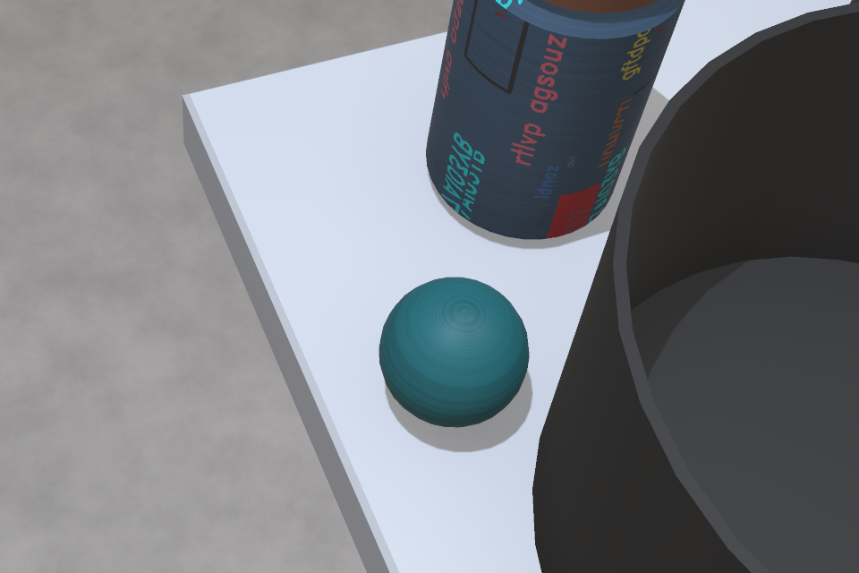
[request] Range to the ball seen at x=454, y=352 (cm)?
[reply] 38.1
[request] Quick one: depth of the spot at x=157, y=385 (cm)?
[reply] 123.0
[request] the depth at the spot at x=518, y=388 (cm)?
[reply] 39.7
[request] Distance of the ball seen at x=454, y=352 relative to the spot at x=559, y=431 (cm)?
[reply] 3.7
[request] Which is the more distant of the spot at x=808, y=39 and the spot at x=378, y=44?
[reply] spot at x=378, y=44
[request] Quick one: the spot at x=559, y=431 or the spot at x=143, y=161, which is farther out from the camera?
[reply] spot at x=143, y=161
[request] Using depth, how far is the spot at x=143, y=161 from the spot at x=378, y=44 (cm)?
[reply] 28.6
